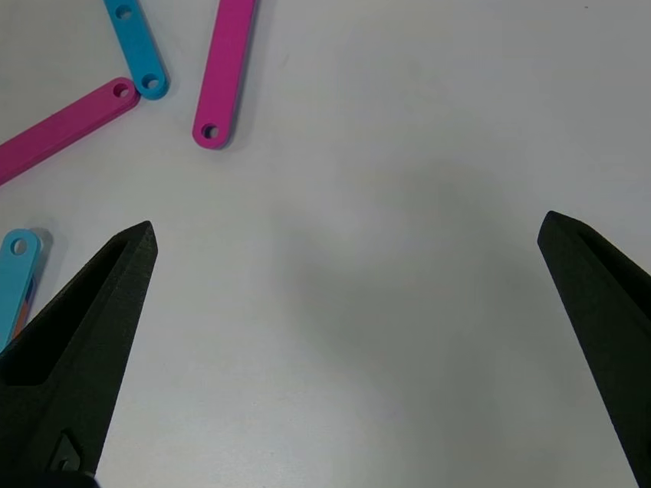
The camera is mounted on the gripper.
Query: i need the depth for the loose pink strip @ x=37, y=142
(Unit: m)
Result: About 0.279 m
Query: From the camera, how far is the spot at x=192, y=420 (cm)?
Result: About 25.1 cm
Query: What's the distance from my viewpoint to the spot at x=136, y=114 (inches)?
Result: About 11.4 in
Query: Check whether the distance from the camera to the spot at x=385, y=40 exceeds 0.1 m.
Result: Yes
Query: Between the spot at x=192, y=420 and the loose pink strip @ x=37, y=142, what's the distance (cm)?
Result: About 17.9 cm
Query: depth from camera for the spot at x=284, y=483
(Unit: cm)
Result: About 24.3 cm
